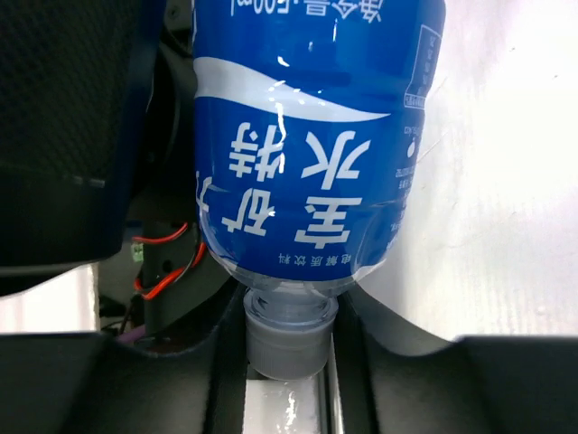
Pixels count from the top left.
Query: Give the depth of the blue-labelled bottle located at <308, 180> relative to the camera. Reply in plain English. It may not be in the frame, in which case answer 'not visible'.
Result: The blue-labelled bottle located at <308, 180> has a depth from the camera of 75 mm.
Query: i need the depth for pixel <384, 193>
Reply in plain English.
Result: In this image, the depth of pixel <384, 193> is roughly 82 mm.
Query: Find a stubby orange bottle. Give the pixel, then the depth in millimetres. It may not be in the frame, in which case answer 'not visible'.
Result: not visible
